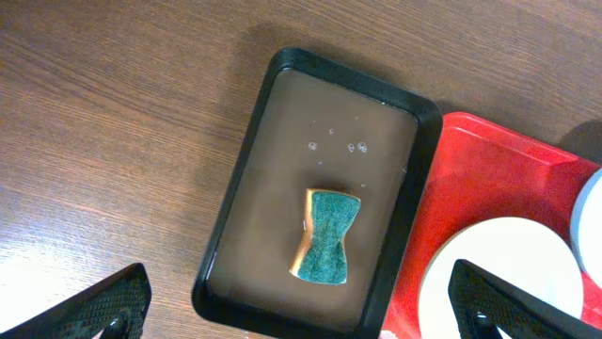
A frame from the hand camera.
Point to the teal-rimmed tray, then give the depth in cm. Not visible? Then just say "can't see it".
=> can't see it
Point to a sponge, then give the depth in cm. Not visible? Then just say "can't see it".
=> 328,234, 30.2 centimetres
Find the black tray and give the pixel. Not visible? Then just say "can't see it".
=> 229,203
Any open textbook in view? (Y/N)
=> N
